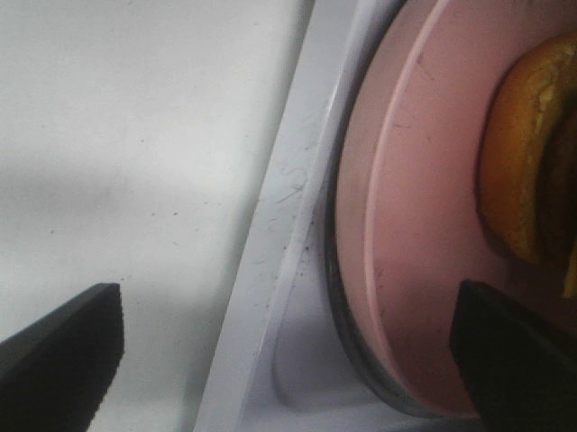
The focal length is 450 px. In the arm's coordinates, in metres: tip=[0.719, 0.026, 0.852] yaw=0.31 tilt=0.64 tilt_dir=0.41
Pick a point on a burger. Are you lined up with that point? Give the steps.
Burger: pixel (522, 172)
Spot straight below the gripper: (161, 224)
Gap right in the image ≈ 0.128 m
Gap up in the image ≈ 0.021 m
Image right, in the arm's axes = (cos(yaw), sin(yaw)) = (cos(0.31), sin(0.31)) = (0.952, 0.305)
Image up, in the arm's axes = (-sin(yaw), cos(yaw)) = (-0.305, 0.952)
Move = gap right × image right + gap up × image up = 0.128 × (0.952, 0.305) + 0.021 × (-0.305, 0.952) = (0.115, 0.059) m
New position = tip + move = (0.719, 0.026) + (0.115, 0.059) = (0.834, 0.085) m
Length of the move = √(0.115² + 0.059²) = 0.129 m
Lined up (within 0.02 m)? 0.129 ≥ 0.02, so no
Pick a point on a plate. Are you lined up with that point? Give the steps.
Plate: pixel (423, 225)
Spot straight below the gripper: (161, 224)
Gap right in the image ≈ 0.097 m
Gap up in the image ≈ -0.004 m
Image right, in the arm's axes = (cos(yaw), sin(yaw)) = (cos(0.31), sin(0.31)) = (0.952, 0.305)
Image up, in the arm's axes = (-sin(yaw), cos(yaw)) = (-0.305, 0.952)
Move = gap right × image right + gap up × image up = 0.097 × (0.952, 0.305) + (-0.004) × (-0.305, 0.952) = (0.094, 0.026) m
New position = tip + move = (0.719, 0.026) + (0.094, 0.026) = (0.813, 0.052) m
Length of the move = √(0.094² + 0.026²) = 0.098 m
Lined up (within 0.02 m)? 0.098 ≥ 0.02, so no
